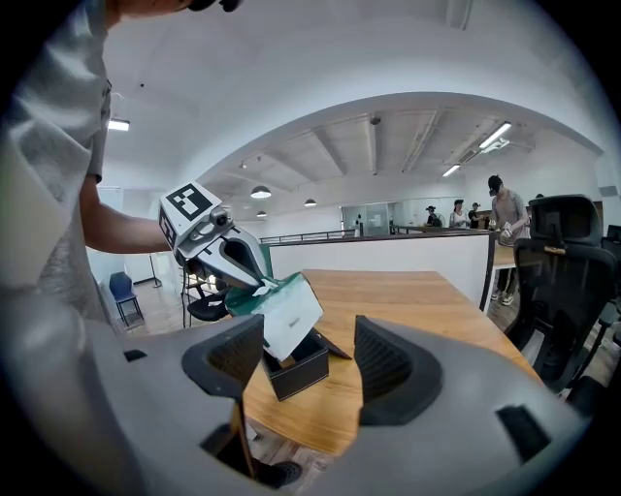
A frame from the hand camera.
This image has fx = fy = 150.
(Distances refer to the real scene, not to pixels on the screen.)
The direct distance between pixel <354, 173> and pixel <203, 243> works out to 7.00m.
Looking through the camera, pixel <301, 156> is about 4.54m away.
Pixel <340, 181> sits 6.34m from the camera.
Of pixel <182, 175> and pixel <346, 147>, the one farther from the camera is pixel <346, 147>.
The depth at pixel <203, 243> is 0.19m.
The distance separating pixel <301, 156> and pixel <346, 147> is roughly 1.55m.
